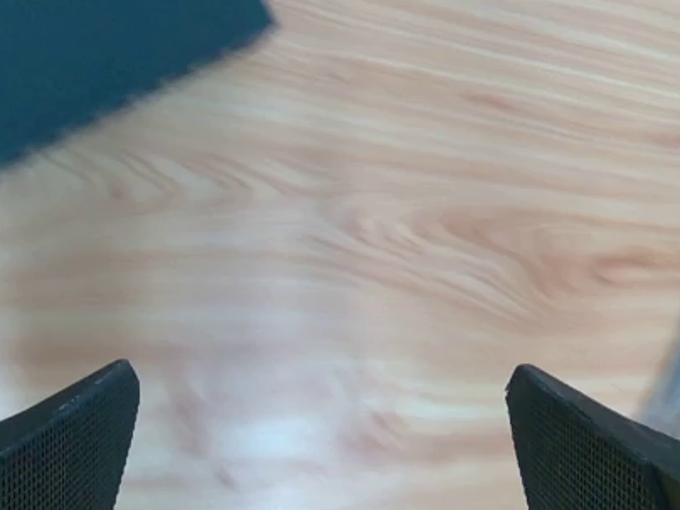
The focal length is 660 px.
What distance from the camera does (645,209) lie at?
1.317 feet

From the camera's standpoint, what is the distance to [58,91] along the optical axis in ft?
0.776

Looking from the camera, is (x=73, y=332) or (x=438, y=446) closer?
(x=73, y=332)

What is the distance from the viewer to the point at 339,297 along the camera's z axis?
30.9 cm

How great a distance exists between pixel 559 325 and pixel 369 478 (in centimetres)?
14.0

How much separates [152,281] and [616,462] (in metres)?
0.214

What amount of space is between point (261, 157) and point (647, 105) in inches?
9.91

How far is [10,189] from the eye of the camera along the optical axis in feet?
0.825

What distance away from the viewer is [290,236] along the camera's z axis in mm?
301

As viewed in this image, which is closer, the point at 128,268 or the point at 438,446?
the point at 128,268

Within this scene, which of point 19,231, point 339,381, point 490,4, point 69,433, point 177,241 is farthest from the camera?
point 490,4

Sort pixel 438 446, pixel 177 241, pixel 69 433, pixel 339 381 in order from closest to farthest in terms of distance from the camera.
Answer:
pixel 69 433
pixel 177 241
pixel 339 381
pixel 438 446

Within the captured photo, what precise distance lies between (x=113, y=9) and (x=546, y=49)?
0.237 meters

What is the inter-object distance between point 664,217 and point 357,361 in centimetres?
22.7

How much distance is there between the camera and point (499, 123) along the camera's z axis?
35.7 centimetres

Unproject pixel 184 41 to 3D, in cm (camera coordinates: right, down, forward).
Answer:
(-6.1, -8.3, 25.8)

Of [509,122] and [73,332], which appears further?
[509,122]

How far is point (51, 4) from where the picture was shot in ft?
0.779

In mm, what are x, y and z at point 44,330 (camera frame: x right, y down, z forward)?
(-116, 30, 253)

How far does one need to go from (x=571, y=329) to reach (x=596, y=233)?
0.192 feet

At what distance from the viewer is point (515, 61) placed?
36.3cm

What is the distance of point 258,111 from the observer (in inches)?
11.71

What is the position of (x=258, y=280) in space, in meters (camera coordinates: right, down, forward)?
(-0.037, 0.012, 0.293)
